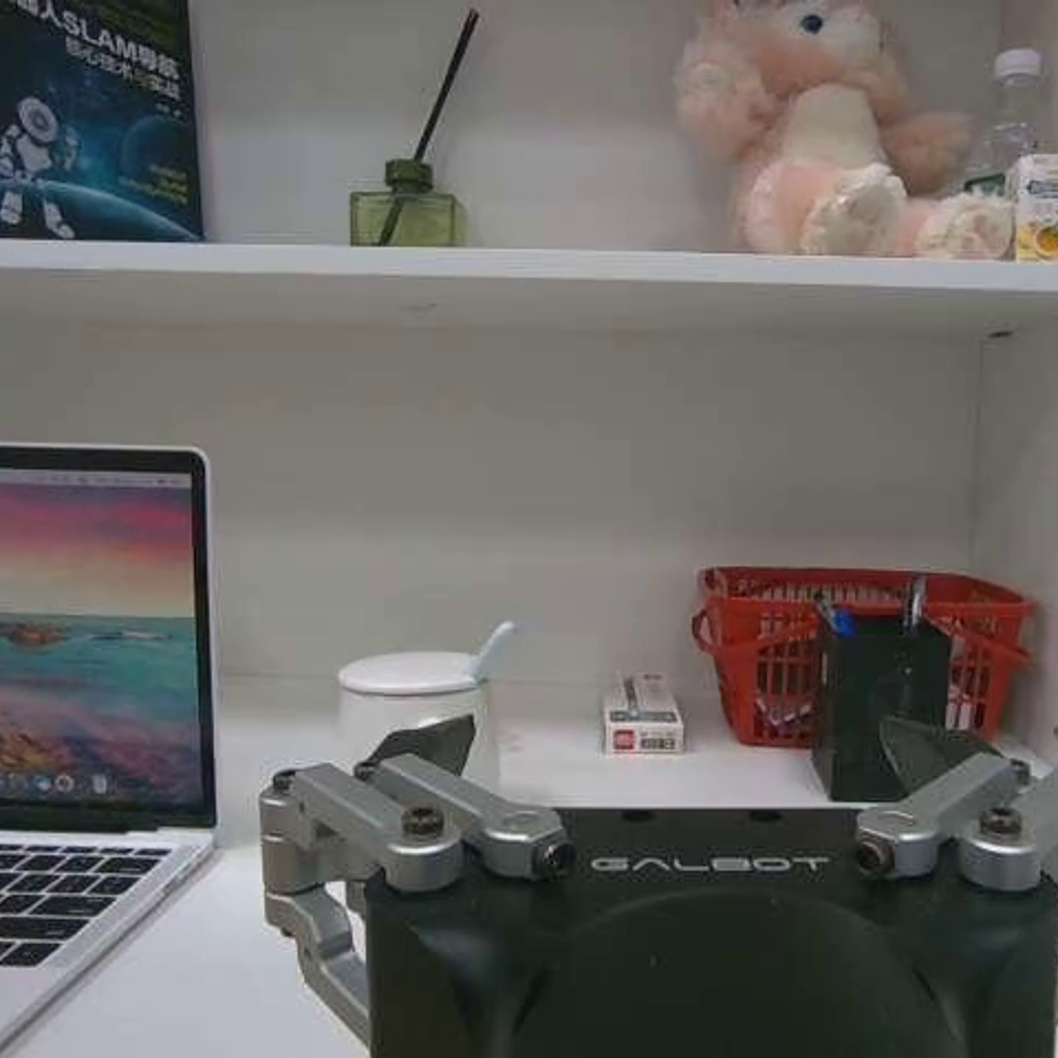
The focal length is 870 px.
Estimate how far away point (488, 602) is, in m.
0.80
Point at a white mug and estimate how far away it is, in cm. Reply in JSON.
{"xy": [417, 693], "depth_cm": 44.3}
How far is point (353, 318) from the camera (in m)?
0.71
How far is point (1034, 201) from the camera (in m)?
0.57
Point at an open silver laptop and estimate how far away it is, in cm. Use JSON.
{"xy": [65, 660], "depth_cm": 44.5}
